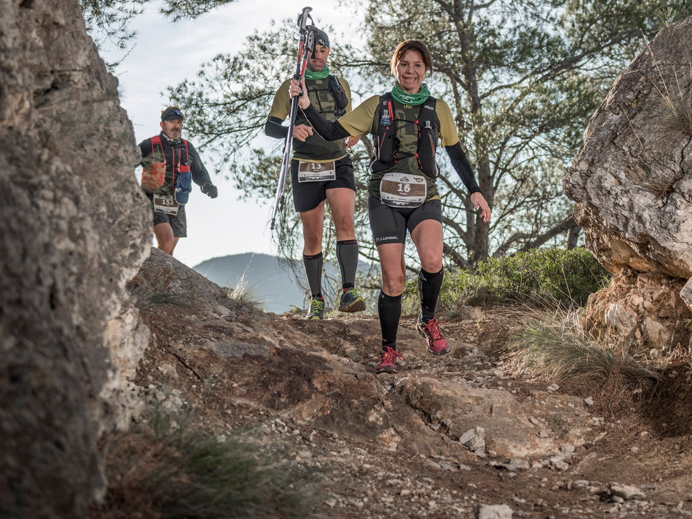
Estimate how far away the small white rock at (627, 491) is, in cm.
376.6
